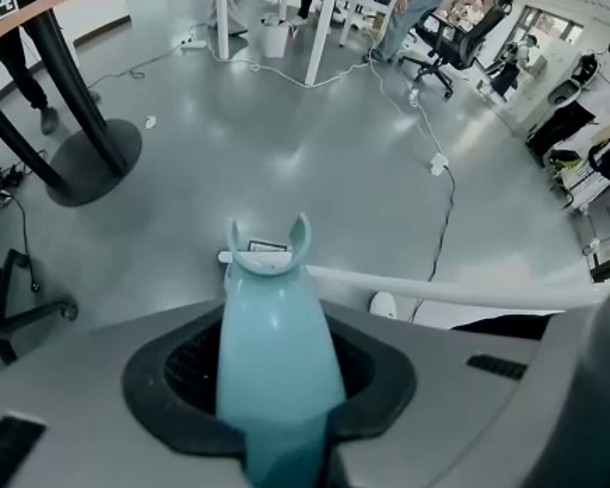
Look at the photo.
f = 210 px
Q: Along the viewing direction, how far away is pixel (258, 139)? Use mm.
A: 961 millimeters
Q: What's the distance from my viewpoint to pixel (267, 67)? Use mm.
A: 1240 millimeters
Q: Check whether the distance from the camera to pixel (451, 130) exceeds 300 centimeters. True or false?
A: false
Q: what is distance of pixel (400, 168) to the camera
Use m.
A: 1.134 meters
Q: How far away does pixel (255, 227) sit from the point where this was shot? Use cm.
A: 80.5 centimeters
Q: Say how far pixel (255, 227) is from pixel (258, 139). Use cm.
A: 49.4 centimeters
